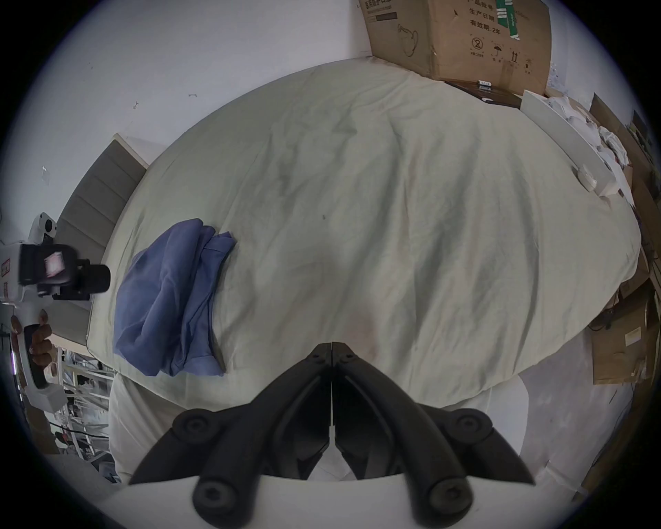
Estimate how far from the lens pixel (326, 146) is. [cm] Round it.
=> Close to 24 centimeters.
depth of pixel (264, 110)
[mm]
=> Approximately 397 millimeters.
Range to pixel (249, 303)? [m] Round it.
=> I'd say 0.17 meters.
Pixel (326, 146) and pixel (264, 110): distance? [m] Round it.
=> 0.34 meters
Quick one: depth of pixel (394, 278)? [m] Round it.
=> It's 0.15 meters away.
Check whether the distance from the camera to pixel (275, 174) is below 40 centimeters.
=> Yes
